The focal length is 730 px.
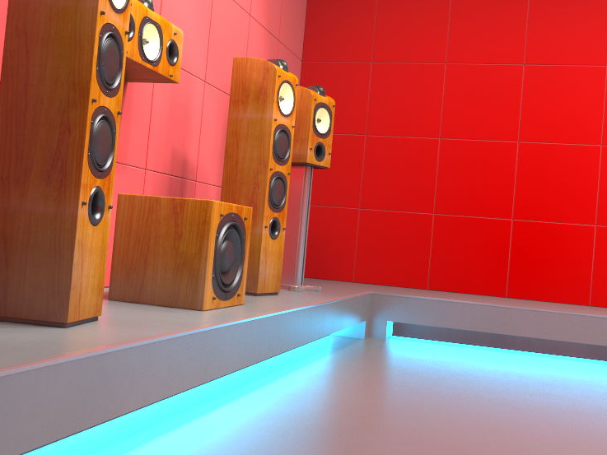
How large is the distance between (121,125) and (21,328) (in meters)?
1.42

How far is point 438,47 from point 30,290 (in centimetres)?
368

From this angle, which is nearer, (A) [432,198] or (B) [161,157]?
(B) [161,157]

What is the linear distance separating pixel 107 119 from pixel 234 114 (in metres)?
1.39

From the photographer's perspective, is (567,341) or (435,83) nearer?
(567,341)

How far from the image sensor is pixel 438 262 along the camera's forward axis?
15.6ft

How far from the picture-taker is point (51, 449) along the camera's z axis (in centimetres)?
162

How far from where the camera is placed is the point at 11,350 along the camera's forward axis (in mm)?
1406

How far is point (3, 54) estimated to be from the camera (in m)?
1.78

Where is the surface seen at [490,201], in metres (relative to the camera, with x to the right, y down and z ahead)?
(1.20, -0.17, 4.67)

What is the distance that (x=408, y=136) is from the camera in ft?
15.9

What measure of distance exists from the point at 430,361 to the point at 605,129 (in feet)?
6.93

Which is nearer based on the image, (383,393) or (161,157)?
(383,393)

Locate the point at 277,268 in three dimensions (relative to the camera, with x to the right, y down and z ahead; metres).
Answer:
(-0.11, 0.18, 3.27)

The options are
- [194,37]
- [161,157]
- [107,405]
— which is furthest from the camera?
[194,37]

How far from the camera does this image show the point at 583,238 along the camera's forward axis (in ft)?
14.7

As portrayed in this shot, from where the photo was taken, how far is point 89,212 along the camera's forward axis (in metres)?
1.80

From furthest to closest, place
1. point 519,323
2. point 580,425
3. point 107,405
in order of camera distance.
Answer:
point 519,323, point 580,425, point 107,405

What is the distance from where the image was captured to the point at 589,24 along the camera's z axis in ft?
14.9

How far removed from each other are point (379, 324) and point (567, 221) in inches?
56.7

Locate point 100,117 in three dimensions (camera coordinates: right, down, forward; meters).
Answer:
(-0.50, -0.27, 1.81)

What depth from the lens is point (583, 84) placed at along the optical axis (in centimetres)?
453

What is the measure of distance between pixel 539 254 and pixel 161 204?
2.91 m
